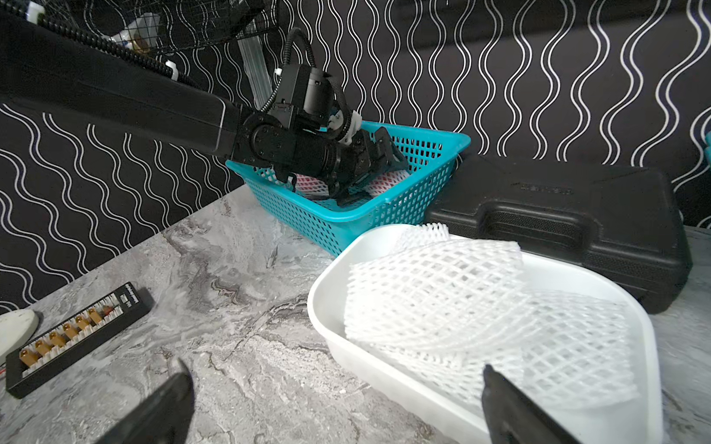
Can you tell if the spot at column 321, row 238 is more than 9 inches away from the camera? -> Yes
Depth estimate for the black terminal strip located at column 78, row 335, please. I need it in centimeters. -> 33.1 centimeters
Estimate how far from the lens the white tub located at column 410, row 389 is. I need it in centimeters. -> 19.8 centimeters
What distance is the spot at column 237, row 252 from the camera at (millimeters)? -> 462 millimeters
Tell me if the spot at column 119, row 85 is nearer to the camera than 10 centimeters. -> No
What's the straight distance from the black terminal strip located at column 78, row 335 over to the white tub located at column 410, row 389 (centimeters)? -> 39.5 centimeters
